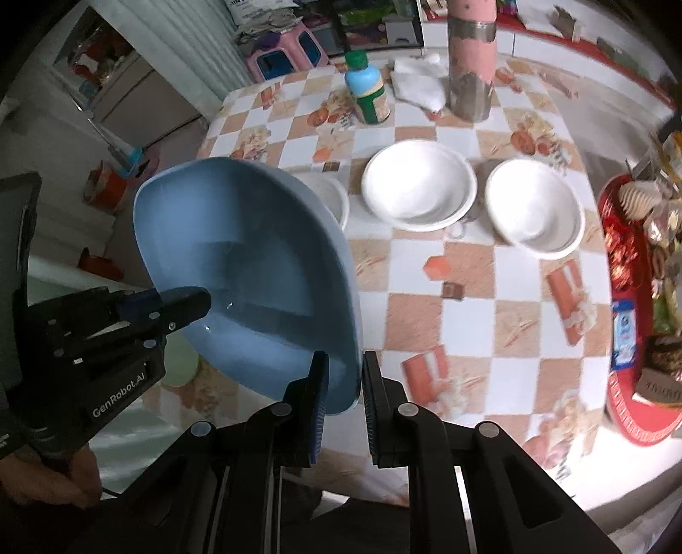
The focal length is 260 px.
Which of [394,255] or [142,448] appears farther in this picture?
[142,448]

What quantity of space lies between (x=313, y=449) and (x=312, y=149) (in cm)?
40.1

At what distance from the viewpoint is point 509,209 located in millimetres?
260

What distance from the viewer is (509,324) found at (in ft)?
0.80

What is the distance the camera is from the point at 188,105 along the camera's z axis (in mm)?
1387

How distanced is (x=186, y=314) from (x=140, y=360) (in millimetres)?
57

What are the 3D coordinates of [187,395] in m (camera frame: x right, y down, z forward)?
(-0.244, 0.164, 0.336)

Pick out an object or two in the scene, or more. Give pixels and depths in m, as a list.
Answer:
- white cloth (416, 83): 0.302 m

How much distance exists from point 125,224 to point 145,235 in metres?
2.10

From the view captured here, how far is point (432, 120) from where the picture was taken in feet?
1.04

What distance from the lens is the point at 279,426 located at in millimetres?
70

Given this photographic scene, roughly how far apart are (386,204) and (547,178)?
210 millimetres

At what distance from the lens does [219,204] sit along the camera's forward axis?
0.12 meters

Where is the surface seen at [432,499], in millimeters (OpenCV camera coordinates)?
(19, 45, 41)

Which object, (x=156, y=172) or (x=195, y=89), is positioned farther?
(x=156, y=172)

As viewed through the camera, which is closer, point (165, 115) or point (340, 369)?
point (340, 369)

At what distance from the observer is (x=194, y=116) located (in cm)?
149.2

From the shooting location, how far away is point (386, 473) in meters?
0.24
